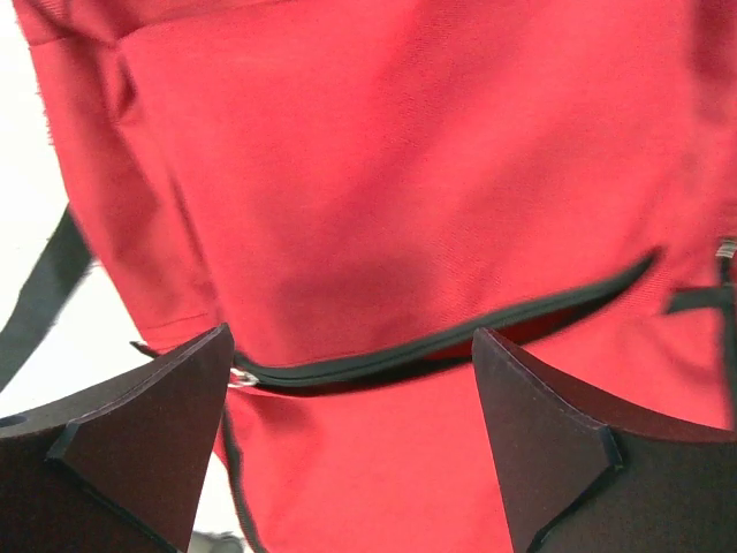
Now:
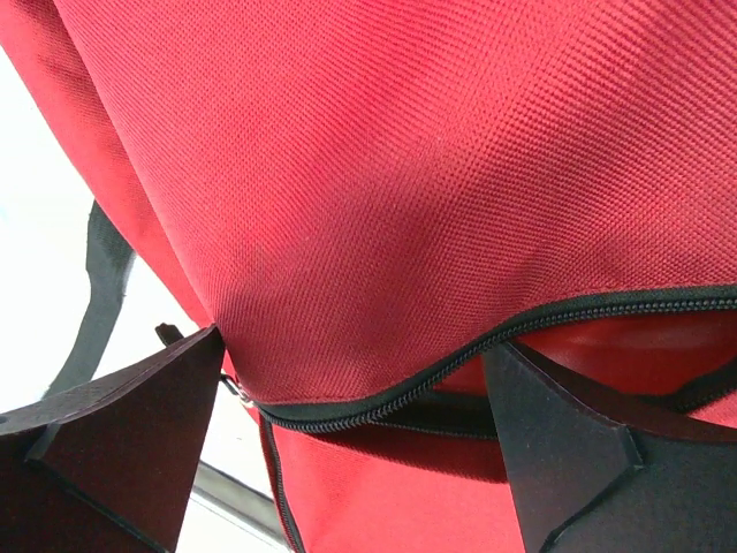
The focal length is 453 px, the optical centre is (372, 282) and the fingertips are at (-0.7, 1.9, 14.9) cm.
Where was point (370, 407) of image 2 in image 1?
[370, 362]
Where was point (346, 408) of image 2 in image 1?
[353, 361]
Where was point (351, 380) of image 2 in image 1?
[363, 345]
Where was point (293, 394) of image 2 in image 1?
[309, 356]
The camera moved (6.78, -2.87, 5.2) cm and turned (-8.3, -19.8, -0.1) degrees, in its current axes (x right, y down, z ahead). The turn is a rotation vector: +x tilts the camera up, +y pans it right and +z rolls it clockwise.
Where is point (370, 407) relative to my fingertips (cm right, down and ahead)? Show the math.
Same point in image 1: (370, 362)
Lens distortion: small
With the camera's turn undone = (370, 362) rotated by (8.3, 19.8, 0.1) degrees = (532, 298)
Disparity in x = 532 − 370 = 162 px
Pixels from centre = 532 − 372 = 160 px
Depth = (focal length × move right − pixels from centre × move ahead) ÷ disparity = (453 × 6.78 − 160 × 5.2) ÷ 162 = (3071.34 − 832) ÷ 162 = 2239.34 ÷ 162 = 13.8 cm
Right of the camera = (x − centre x) × depth ÷ focal length = (370 − 372) × 13.8 ÷ 453 = -0.1 cm
Down from the camera = (y − centre y) × depth ÷ focal length = (407 − 282) × 13.8 ÷ 453 = 3.8 cm
From the fingertips = (right, down, depth) − fingertips = (-0.1, 3.8, 13.8) − (-0.7, 1.9, 14.9) = (0.6, 1.9, -1.1) cm
Between the fingers? yes
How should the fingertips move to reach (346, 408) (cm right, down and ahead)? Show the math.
Same point in image 1: (353, 361)
Lens distortion: small
With the camera's turn undone = (353, 361) rotated by (8.3, 19.8, 0.1) degrees = (513, 296)
Disparity in x = 513 − 346 = 167 px
Pixels from centre = 513 − 372 = 141 px
Depth = (focal length × move right − pixels from centre × move ahead) ÷ disparity = (453 × 6.78 − 141 × 5.2) ÷ 167 = (3071.34 − 733.2) ÷ 167 = 2338.14 ÷ 167 = 14.0 cm
Right of the camera = (x − centre x) × depth ÷ focal length = (346 − 372) × 14.0 ÷ 453 = -0.8 cm
Down from the camera = (y − centre y) × depth ÷ focal length = (408 − 282) × 14.0 ÷ 453 = 3.9 cm
From the fingertips = (right, down, depth) − fingertips = (-0.8, 3.9, 14.0) − (-0.7, 1.9, 14.9) = (-0.1, 2.0, -0.9) cm
Between the fingers? yes
